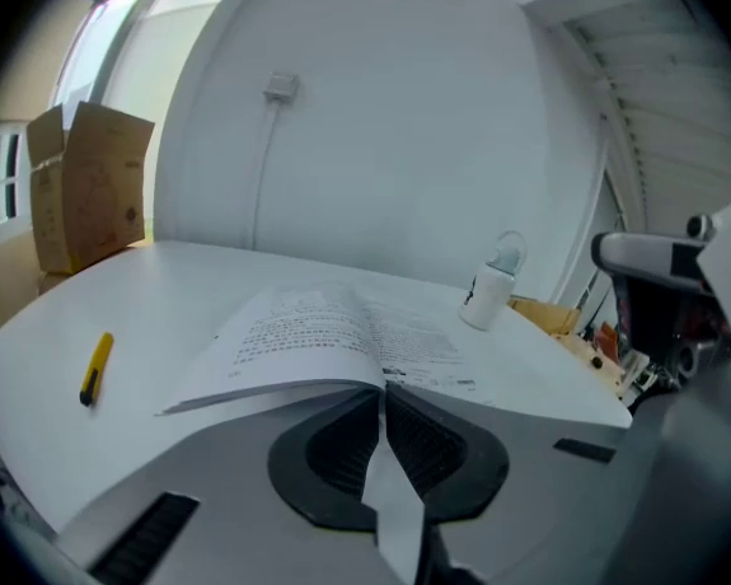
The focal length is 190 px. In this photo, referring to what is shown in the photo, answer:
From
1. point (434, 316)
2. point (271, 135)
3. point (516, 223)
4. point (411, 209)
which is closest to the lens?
point (434, 316)

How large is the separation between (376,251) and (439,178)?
34.7 cm

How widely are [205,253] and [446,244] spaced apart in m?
0.807

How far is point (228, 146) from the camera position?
0.422 meters

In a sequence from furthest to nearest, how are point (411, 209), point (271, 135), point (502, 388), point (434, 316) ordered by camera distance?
point (411, 209)
point (271, 135)
point (434, 316)
point (502, 388)

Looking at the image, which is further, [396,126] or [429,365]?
[396,126]

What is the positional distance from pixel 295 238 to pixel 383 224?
29.4cm

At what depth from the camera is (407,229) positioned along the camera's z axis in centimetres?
65.9

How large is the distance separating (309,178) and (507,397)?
683 mm

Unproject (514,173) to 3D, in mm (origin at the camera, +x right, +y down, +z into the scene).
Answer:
(651, -535, 636)

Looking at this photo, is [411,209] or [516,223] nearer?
[411,209]

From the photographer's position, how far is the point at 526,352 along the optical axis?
0.315 m

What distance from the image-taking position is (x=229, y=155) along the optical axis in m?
0.435

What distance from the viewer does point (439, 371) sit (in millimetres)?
227

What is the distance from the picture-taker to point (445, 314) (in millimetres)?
404

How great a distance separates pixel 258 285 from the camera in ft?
1.119

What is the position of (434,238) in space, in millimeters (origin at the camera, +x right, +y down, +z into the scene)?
(262, -209, 697)

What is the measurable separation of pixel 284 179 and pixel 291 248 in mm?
214

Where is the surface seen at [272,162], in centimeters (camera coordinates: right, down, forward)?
(-27.6, -38.3, 47.8)

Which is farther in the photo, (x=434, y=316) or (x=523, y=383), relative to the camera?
(x=434, y=316)

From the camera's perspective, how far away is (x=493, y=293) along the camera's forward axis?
0.332 m

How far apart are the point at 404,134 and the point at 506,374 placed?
2.307ft

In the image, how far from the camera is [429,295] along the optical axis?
49.7cm
